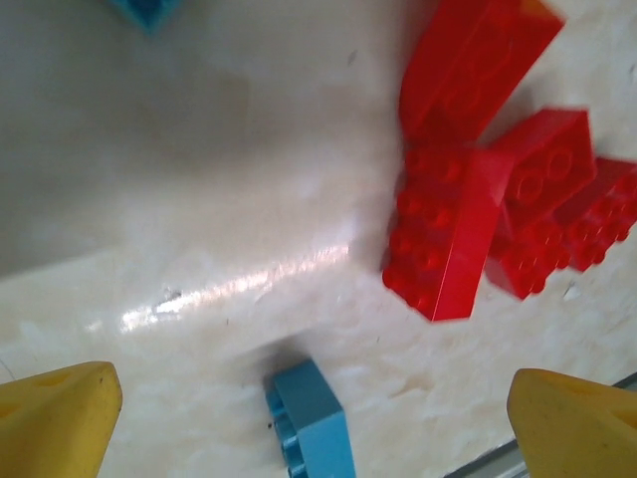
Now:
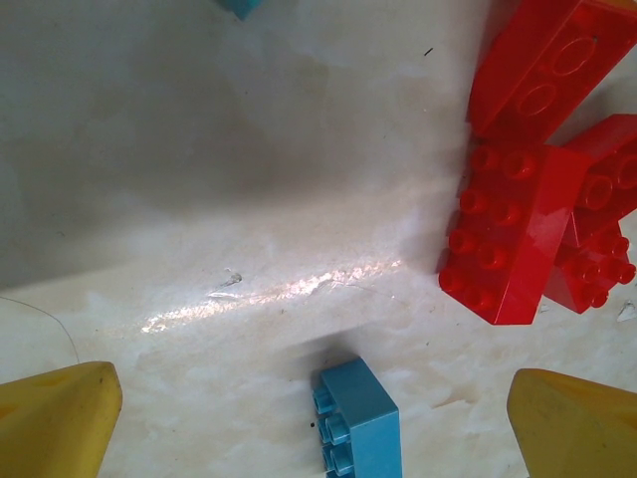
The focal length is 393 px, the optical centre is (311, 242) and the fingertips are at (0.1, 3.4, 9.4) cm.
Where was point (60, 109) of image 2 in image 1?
out of view
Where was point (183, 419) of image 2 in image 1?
[137, 433]
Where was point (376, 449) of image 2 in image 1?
[327, 447]
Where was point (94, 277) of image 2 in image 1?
[25, 307]
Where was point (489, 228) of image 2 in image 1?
[423, 229]
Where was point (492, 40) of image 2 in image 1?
[415, 42]
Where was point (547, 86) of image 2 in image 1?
[471, 85]
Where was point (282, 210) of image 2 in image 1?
[216, 226]
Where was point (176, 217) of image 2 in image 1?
[104, 241]
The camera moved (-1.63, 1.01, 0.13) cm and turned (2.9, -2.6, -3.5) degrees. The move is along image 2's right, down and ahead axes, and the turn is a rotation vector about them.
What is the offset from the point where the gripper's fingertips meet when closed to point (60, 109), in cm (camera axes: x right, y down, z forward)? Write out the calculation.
Same point in image 1: out of view, so can't triangulate
Depth by eye: about 10.5 cm
Right of the camera = (x - centre x) * depth / focal length = (60 - 311) * 10.5 / 393 = -6.7 cm
Down from the camera = (y - centre y) * depth / focal length = (109 - 242) * 10.5 / 393 = -3.6 cm
Offset = (right, down, depth) - fingertips = (-6.7, -3.6, 10.5) - (0.1, 3.4, 9.4) = (-6.8, -7.0, 1.1) cm
Between the fingers? no
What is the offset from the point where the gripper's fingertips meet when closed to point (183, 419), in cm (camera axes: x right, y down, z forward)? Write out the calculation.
Same point in image 1: (137, 433)
Lens distortion: small
Without the rotation = (137, 433) rotated by (-2.9, 2.6, 3.5) degrees = (142, 443)
Parallax in x = 142 - 183 = -41 px
Pixels from centre = 142 - 311 = -169 px
Depth = (focal length * move right - pixels from centre * move ahead) / parallax = (393 * (-1.63) - (-169) * 0.13) / (-41) = (-640.59 - (-21.97)) / (-41) = -618.62 / (-41) = 15.1 cm
Right of the camera = (x - centre x) * depth / focal length = (183 - 311) * 15.1 / 393 = -4.9 cm
Down from the camera = (y - centre y) * depth / focal length = (419 - 242) * 15.1 / 393 = 6.8 cm
Offset = (right, down, depth) - fingertips = (-4.9, 6.8, 15.1) - (0.1, 3.4, 9.4) = (-5.0, 3.4, 5.7) cm
Between the fingers? no
